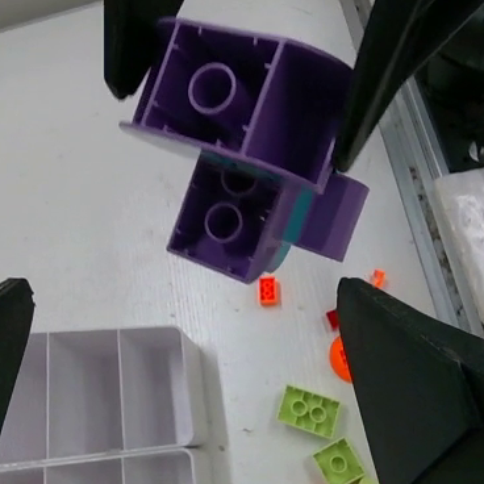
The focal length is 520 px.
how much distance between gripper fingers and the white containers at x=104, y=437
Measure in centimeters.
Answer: roughly 36.4 cm
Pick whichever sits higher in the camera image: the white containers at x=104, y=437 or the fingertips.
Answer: the fingertips
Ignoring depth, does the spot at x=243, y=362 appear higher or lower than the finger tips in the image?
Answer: lower
